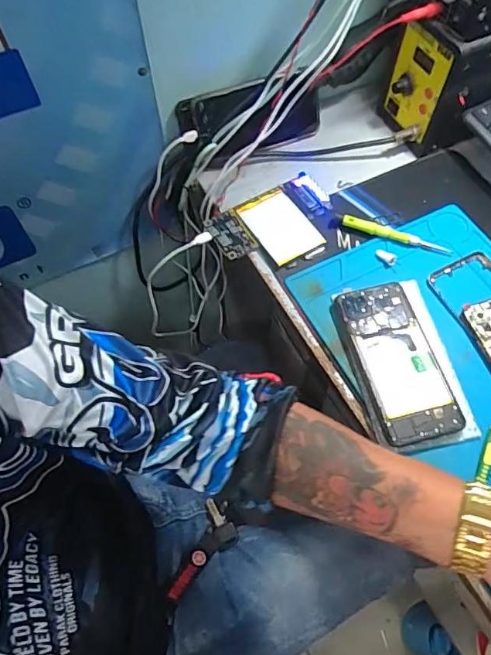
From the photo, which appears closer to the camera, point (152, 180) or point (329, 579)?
point (329, 579)

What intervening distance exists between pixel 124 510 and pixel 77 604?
12.4 cm

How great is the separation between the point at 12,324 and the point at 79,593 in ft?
0.766

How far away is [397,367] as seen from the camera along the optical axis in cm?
45.0

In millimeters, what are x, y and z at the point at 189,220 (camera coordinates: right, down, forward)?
(-71, -138, 629)

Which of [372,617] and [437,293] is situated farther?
[372,617]

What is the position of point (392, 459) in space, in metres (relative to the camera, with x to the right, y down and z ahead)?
(0.108, 0.098, 0.349)

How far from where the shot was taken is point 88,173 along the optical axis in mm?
559

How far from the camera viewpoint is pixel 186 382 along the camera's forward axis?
37.2cm

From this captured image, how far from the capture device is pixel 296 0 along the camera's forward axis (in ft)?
1.809

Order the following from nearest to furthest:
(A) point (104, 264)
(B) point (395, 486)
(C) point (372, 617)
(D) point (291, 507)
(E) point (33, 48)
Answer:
(B) point (395, 486) → (D) point (291, 507) → (E) point (33, 48) → (A) point (104, 264) → (C) point (372, 617)

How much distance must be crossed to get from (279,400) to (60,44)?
38.1 cm

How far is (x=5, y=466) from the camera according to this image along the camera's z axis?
0.988 ft

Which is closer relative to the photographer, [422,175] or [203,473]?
[203,473]

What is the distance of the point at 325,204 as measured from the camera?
0.553 meters

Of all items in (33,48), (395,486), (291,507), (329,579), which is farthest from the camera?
(329,579)

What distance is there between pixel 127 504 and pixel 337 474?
0.874 feet

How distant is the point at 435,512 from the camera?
32.2cm

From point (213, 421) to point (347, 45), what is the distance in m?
0.408

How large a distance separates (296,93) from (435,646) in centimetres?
78.9

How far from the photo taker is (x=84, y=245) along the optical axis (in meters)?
0.640

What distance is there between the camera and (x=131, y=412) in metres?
0.322

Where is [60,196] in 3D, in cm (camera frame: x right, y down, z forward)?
(-21.2, -15.1, 56.6)
